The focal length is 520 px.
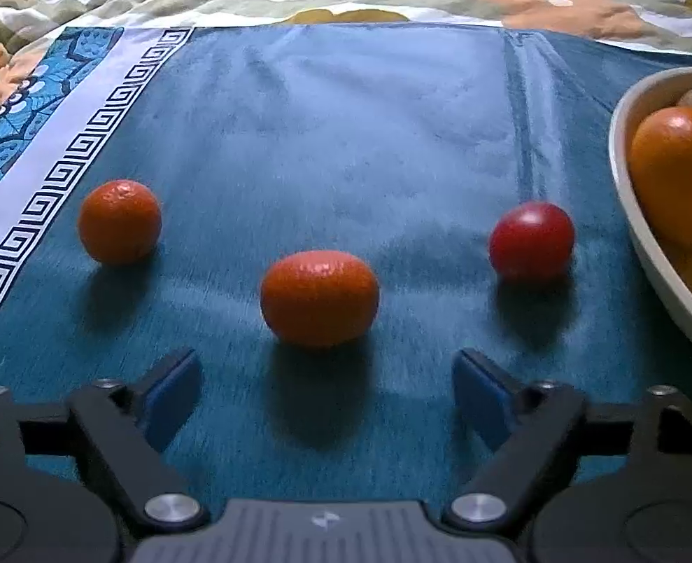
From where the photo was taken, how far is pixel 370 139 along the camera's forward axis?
244mm

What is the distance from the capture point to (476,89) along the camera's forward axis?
0.261 m

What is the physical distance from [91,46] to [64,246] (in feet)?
0.701

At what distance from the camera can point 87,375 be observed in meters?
0.180

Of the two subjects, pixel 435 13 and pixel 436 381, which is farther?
pixel 435 13

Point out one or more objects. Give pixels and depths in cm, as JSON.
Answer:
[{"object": "rounder orange mandarin", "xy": [119, 221], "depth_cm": 19.1}, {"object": "squat orange mandarin", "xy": [320, 297], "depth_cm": 16.3}, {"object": "cream oval bowl", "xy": [660, 258], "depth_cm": 14.7}]

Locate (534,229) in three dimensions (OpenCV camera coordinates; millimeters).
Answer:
(66, -17, 175)

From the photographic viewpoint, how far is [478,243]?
202 millimetres

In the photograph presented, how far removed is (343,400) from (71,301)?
0.124 m

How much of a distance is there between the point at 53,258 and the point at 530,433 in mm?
219

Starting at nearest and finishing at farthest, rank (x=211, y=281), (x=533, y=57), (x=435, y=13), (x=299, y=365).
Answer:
(x=299, y=365) < (x=211, y=281) < (x=533, y=57) < (x=435, y=13)

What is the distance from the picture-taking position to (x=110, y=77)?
0.310 metres

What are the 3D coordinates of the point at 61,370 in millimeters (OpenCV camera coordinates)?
(-111, 37, 182)

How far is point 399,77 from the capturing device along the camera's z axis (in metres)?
0.273

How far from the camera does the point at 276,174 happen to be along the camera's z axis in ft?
0.773

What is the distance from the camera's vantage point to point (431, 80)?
26.9 cm

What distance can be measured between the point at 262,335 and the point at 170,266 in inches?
2.15

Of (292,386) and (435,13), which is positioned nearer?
(292,386)
